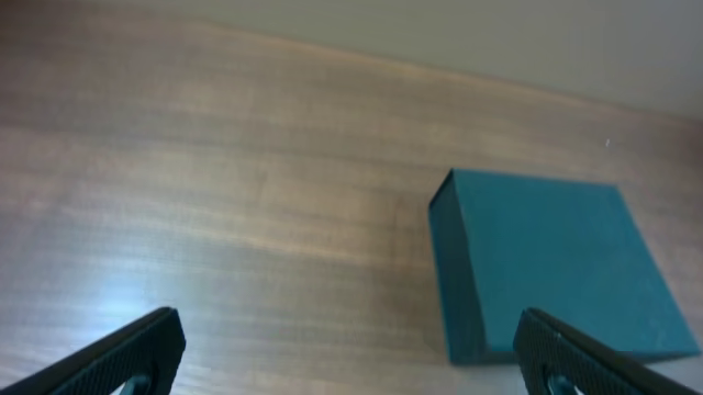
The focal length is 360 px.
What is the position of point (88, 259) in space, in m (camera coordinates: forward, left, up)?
(0.345, 0.258, -0.059)

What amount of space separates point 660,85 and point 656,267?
1.412 ft

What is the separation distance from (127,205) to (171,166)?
6.6 centimetres

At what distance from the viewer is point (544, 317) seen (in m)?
0.09

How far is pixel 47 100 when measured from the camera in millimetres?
443

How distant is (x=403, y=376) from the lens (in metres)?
0.34

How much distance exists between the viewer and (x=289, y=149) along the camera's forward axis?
0.46m

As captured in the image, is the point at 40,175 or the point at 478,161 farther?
the point at 478,161

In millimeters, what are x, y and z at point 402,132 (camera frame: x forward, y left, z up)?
(512, -72, 96)

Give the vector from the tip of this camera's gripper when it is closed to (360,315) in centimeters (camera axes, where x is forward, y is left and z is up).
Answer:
(26.4, -1.0, -8.4)

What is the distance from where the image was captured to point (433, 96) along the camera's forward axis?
0.57 metres

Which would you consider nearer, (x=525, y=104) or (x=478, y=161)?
(x=478, y=161)

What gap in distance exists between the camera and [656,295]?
0.33 meters

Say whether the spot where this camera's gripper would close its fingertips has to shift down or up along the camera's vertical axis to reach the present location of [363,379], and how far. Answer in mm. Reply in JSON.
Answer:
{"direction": "down", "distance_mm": 133}

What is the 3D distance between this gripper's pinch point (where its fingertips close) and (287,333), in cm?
26.9

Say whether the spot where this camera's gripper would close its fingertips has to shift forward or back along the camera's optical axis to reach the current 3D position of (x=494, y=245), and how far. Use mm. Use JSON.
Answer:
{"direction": "forward", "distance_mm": 237}

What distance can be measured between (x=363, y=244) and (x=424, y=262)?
0.238 feet

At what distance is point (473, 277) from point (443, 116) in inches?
11.97

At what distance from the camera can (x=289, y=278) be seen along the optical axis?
36.9 centimetres

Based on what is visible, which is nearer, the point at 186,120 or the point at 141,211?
the point at 141,211

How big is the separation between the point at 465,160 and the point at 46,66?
1.913 feet

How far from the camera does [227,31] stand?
574 mm

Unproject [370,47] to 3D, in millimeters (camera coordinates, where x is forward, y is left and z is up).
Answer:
(596, -31, 254)

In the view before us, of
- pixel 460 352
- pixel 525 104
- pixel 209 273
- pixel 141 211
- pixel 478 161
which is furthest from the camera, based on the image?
pixel 525 104

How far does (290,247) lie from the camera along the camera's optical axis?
387 millimetres

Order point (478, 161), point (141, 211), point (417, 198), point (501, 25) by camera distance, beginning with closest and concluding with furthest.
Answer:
point (141, 211), point (417, 198), point (478, 161), point (501, 25)

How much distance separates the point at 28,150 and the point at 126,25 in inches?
10.14
